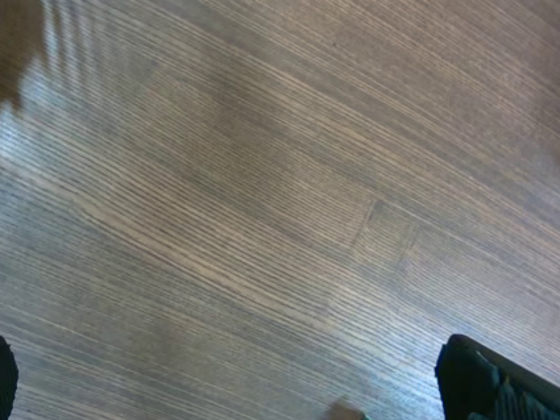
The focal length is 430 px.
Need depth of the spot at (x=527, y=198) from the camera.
330 millimeters
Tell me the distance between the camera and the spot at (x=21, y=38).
221 millimeters
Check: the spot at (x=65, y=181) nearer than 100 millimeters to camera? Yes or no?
No
